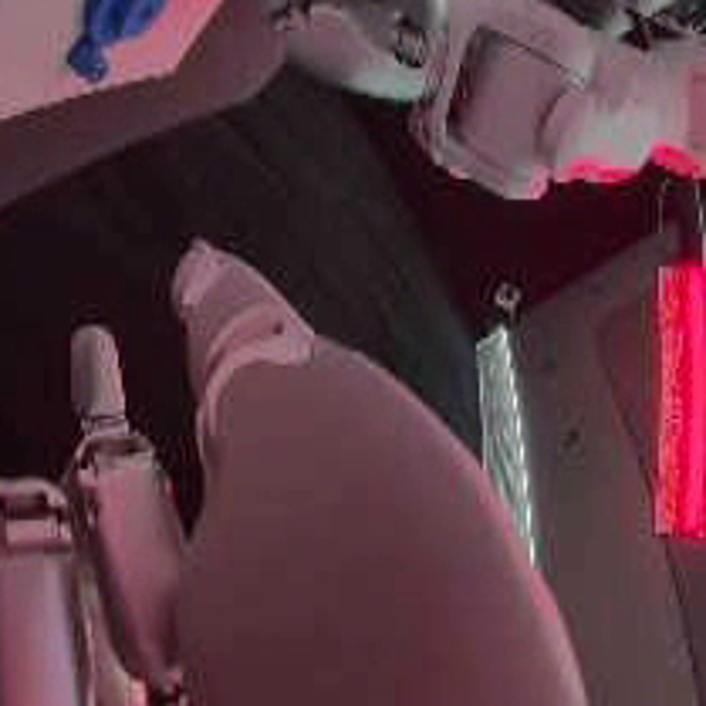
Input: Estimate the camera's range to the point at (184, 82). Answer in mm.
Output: 460
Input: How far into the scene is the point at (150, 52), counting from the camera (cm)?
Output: 31.4
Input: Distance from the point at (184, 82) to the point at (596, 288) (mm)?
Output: 2818
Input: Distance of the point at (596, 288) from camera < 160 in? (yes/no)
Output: Yes.
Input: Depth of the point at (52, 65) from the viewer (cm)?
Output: 21.3
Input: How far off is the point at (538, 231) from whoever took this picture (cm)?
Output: 281.2
